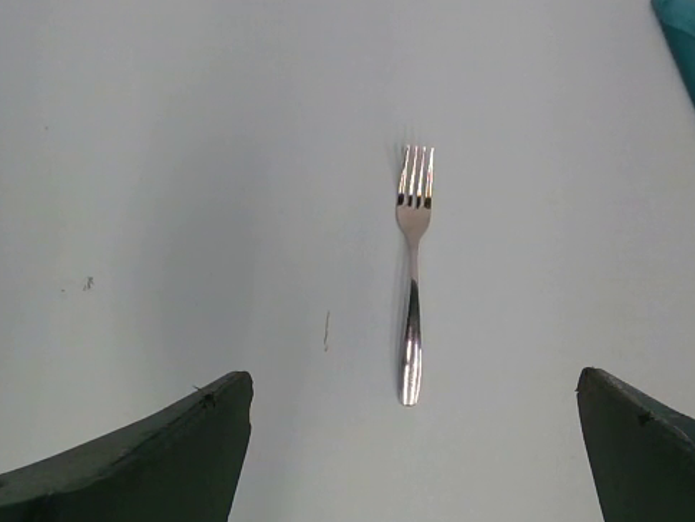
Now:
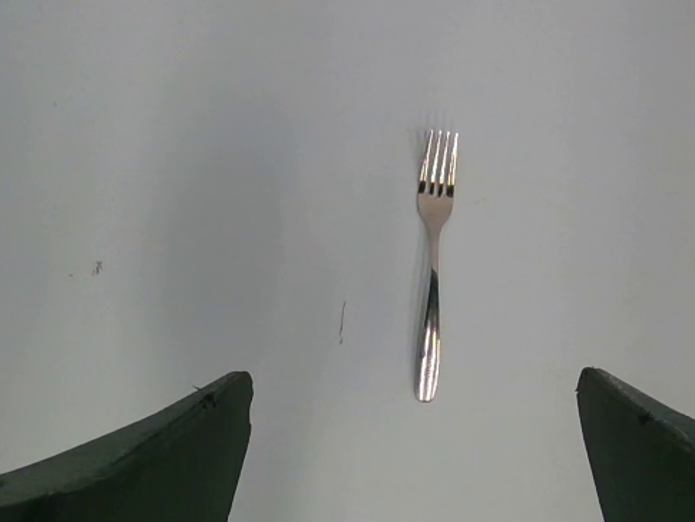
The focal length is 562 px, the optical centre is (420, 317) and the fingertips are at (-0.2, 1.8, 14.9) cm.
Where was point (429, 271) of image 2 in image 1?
[410, 281]
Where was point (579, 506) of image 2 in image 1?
[565, 506]
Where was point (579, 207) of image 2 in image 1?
[550, 217]
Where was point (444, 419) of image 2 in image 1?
[432, 424]
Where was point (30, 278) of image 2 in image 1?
[22, 294]
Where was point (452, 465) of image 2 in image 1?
[438, 468]
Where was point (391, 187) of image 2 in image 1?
[371, 200]
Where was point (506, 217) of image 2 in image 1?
[482, 227]
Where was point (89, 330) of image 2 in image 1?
[79, 343]
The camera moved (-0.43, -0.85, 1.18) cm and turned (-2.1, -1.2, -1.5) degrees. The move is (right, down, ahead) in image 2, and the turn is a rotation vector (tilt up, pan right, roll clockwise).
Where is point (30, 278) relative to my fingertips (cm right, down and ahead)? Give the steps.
Same point in image 1: (22, 294)
Lens distortion: small
With the camera's turn undone = (22, 294) rotated by (2.1, 1.2, 1.5) degrees = (39, 264)
Parallax in y = 264 - 278 = -14 px
Pixels from centre = 264 - 317 = -53 px
Depth = (focal length · move down - pixels from centre · move ahead) / parallax = (562 · (-0.85) - (-53) · 1.18) / (-14) = (-477.7 - (-62.54)) / (-14) = -415.16 / (-14) = 29.7 cm
Right of the camera ≈ -20.9 cm
Down from the camera ≈ -2.1 cm
From the fingertips = (right, down, depth) - fingertips = (-20.9, -2.1, 29.7) - (-0.2, 1.8, 14.9) = (-20.7, -3.9, 14.8) cm
Would the fingertips close on that exact spot? no
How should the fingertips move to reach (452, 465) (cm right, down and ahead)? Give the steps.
Same point in image 1: (438, 468)
Lens distortion: small
With the camera's turn undone = (438, 468) rotated by (2.1, 1.2, 1.5) degrees = (446, 447)
Parallax in y = 447 - 465 = -18 px
Pixels from centre = 447 - 317 = 130 px
Depth = (focal length · move down - pixels from centre · move ahead) / parallax = (562 · (-0.85) - 130 · 1.18) / (-18) = (-477.7 - 153.4) / (-18) = -631.1 / (-18) = 35.1 cm
Right of the camera = (x - centre x) · depth / focal length = (452 - 420) · 35.1 / 562 = 2.0 cm
Down from the camera = (y - centre y) · depth / focal length = (465 - 317) · 35.1 / 562 = 9.2 cm
From the fingertips = (right, down, depth) - fingertips = (2.0, 9.2, 35.1) - (-0.2, 1.8, 14.9) = (2.2, 7.4, 20.2) cm
Would the fingertips close on that exact spot? no
